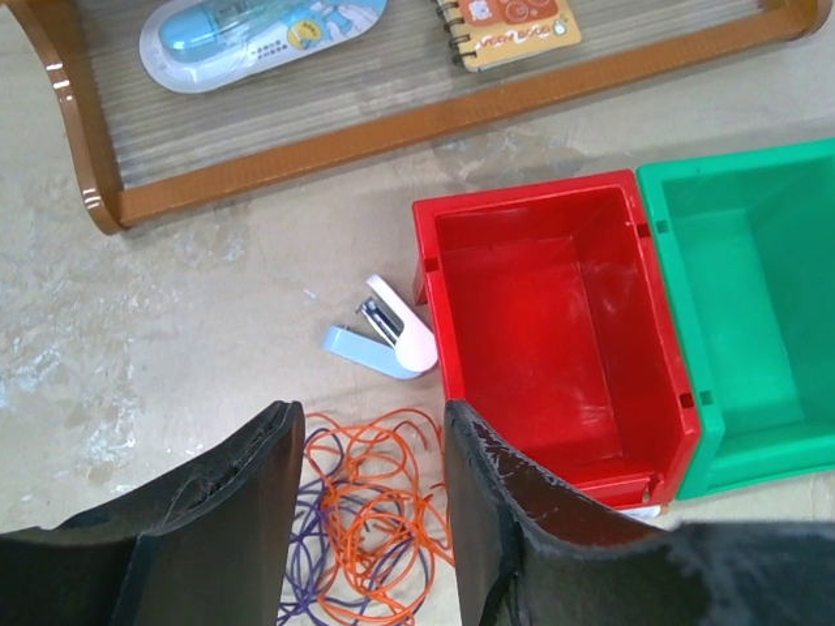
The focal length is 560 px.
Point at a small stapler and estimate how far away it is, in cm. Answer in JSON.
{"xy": [402, 357], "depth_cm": 32.5}
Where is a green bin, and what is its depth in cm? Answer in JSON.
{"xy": [809, 374], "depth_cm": 34.2}
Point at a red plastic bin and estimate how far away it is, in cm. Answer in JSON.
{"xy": [540, 274], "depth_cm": 36.1}
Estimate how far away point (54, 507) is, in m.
0.33
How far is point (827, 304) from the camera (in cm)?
31.9
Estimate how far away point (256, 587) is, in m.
0.10
